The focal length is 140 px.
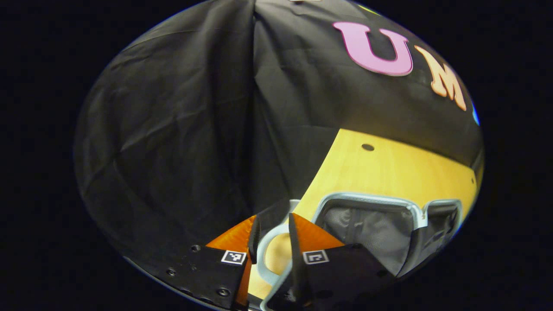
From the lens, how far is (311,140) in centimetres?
67.4

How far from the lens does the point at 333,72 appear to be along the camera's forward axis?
1.342 feet

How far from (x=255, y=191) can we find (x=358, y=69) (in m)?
0.814

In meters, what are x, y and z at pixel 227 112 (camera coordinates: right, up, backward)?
(-0.178, 0.188, -0.459)

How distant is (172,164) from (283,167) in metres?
0.601

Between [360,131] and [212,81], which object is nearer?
[212,81]

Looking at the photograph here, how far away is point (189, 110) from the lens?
0.324 m

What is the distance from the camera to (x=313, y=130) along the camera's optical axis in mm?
637

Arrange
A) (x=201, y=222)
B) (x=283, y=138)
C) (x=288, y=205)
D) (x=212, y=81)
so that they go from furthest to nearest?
(x=288, y=205)
(x=283, y=138)
(x=201, y=222)
(x=212, y=81)

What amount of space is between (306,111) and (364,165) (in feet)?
1.240

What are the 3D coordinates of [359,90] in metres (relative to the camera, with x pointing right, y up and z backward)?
(0.319, 0.301, -0.405)

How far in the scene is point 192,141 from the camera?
0.363m

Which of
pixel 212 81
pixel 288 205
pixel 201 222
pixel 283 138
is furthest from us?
pixel 288 205

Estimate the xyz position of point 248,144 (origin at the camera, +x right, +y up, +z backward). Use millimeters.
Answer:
(-127, 69, -612)

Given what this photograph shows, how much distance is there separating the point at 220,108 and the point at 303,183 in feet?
2.354

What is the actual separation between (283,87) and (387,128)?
1.649ft

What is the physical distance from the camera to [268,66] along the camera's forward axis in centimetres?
48.7

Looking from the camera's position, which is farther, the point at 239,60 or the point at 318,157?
the point at 318,157

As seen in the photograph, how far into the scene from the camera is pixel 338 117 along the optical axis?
54.5cm

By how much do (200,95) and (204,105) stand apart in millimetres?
39

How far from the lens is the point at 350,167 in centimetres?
38.2

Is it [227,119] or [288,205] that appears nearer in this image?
[227,119]

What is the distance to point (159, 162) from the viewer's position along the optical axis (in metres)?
0.292
